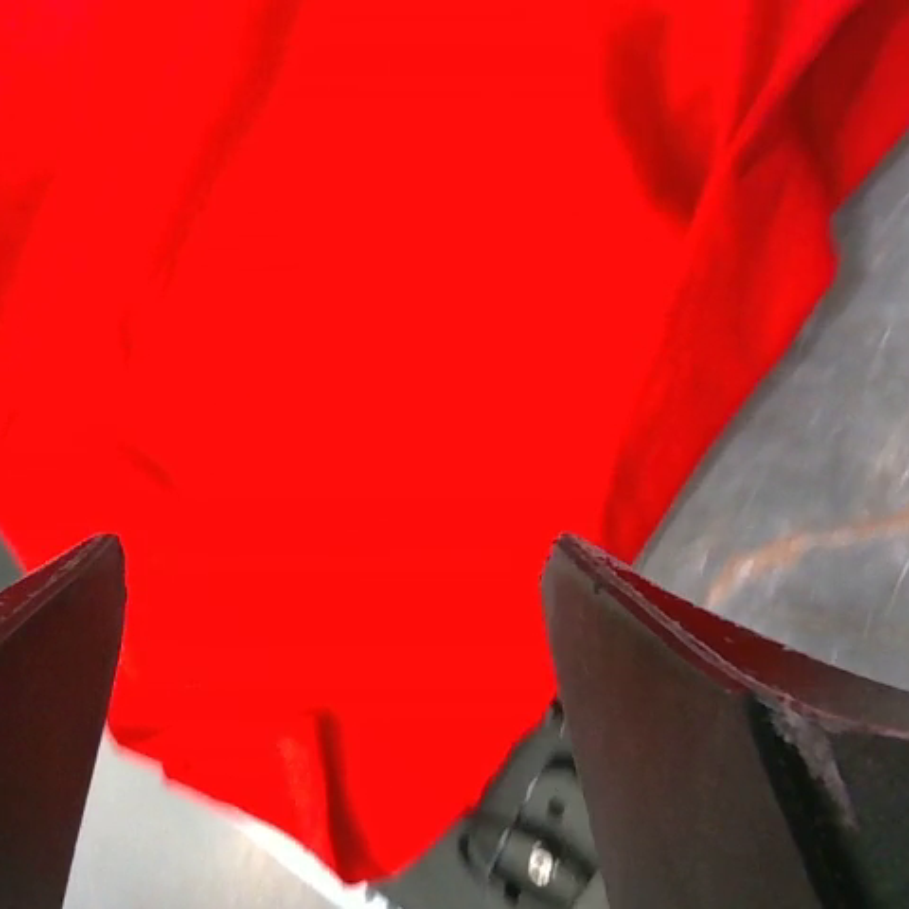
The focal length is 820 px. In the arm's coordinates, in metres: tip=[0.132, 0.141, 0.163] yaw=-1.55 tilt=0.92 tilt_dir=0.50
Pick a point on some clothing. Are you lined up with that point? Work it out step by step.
Clothing: pixel (375, 260)
Spot straight below the gripper: (562, 467)
Gap right in the image ~ -0.071 m
Gap up in the image ~ 0.075 m
Image right, in the arm's axes = (cos(yaw), sin(yaw)) = (cos(-1.55), sin(-1.55)) = (0.021, -1.000)
Image up, in the arm's axes = (-sin(yaw), cos(yaw)) = (1.000, 0.021)
Move = gap right * image right + gap up * image up = -0.071 * (0.021, -1.000) + 0.075 * (1.000, 0.021) = (0.074, 0.073) m
Goal = tip + move = (0.132, 0.141) + (0.074, 0.073) = (0.206, 0.214) m
Distance to move = sqrt(0.074**2 + 0.073**2) = 0.104 m
Lined up (within 0.02 m)? 0.104 >= 0.02, so no
